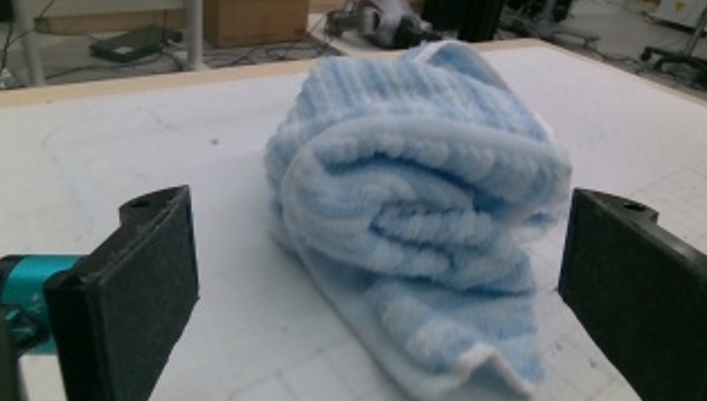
the surface at (293, 275) to the crumpled light-blue striped terry towel at (424, 219) dist (centimetres): 7
the crumpled light-blue striped terry towel at (424, 219) z distance from camera (centimetres): 20
the surface at (512, 28) camera depth (centimetres): 312
3D distance between the surface at (329, 332) and the surface at (685, 314) (centimetres): 15
the surface at (293, 275) depth estimate (centimetres): 22
the surface at (561, 185) z distance from camera (centimetres): 20
lens-to-surface at (329, 332) distance (centimetres): 20
the surface at (341, 147) distance to camera (centimetres): 18
